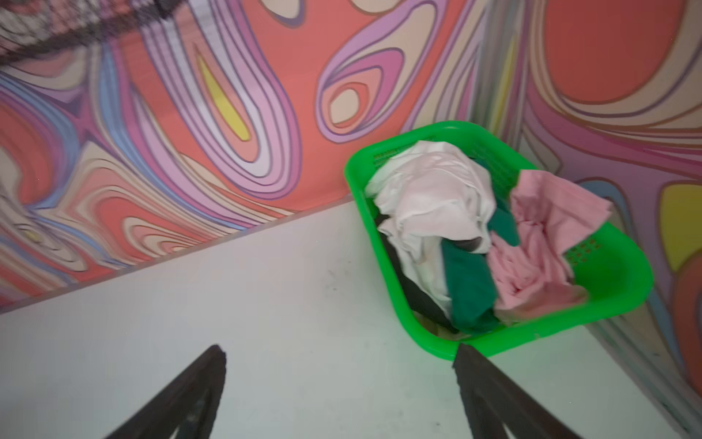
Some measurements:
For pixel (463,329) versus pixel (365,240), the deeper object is pixel (365,240).
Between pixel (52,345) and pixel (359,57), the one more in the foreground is pixel (359,57).
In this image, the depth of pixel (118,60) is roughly 14 in.
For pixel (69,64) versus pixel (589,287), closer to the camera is pixel (589,287).
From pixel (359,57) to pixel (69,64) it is 17 in.
